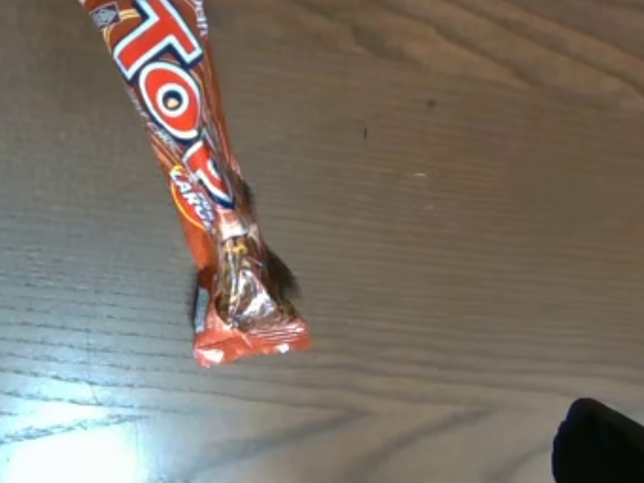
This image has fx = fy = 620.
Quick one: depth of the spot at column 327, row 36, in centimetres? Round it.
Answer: 28 cm.
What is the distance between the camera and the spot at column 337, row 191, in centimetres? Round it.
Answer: 30 cm.
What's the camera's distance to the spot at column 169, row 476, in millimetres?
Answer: 296 mm.
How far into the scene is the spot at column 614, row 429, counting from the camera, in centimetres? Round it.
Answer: 9 cm.
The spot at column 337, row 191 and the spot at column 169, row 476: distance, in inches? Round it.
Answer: 6 in.
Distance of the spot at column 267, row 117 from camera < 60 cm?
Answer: Yep.
